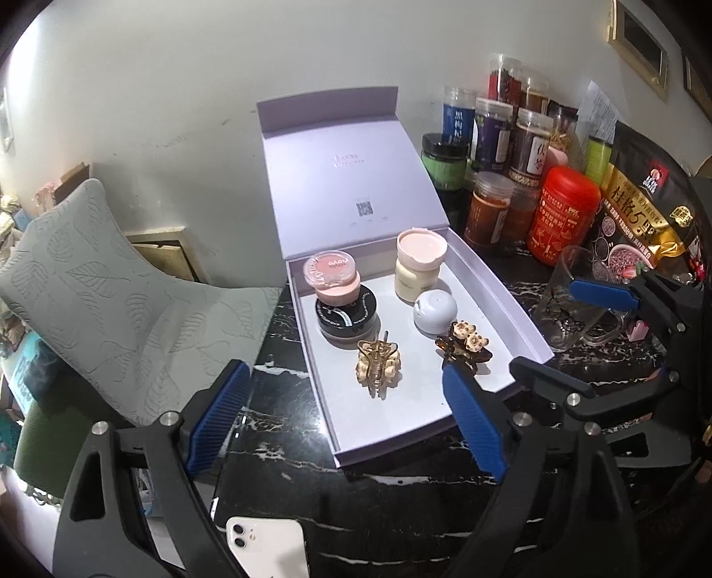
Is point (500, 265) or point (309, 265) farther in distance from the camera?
point (500, 265)

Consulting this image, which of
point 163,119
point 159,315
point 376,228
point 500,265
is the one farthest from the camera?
point 159,315

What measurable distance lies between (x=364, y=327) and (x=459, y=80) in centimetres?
45.5

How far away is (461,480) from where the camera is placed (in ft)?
0.611

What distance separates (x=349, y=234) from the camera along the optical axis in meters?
0.333

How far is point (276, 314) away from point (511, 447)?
12.37 inches

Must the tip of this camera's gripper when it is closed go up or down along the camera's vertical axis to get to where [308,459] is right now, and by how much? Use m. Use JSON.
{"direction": "down", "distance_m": 0.126}

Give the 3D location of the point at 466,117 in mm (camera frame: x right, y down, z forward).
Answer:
(197, -278, 361)

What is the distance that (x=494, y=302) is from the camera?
28.9 centimetres

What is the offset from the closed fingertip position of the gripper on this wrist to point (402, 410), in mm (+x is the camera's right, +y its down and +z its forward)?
(53, 87, 111)

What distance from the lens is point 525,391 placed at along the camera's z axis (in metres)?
0.238

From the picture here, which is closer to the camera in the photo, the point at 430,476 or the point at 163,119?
the point at 430,476

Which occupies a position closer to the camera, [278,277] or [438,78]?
[438,78]

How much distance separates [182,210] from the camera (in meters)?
0.654

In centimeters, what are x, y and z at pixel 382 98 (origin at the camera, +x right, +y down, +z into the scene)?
(5.7, -30.4, 36.7)

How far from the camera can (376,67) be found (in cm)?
37.0

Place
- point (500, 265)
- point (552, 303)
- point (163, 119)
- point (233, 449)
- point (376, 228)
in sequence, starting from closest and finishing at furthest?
point (233, 449) → point (552, 303) → point (376, 228) → point (500, 265) → point (163, 119)

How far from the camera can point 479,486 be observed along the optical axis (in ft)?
0.586

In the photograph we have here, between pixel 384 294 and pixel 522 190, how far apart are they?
28.1cm

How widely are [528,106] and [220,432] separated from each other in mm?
570

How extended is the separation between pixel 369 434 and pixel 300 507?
0.097 metres

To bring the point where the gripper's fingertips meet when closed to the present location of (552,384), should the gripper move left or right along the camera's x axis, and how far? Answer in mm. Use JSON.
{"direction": "right", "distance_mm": 102}

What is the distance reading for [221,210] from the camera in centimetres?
64.0

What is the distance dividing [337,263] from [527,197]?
32.3 cm

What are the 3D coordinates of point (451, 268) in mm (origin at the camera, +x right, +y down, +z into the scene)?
(147, -23, 370)

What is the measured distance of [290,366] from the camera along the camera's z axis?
0.940 ft

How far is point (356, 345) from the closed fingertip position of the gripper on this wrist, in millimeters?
170
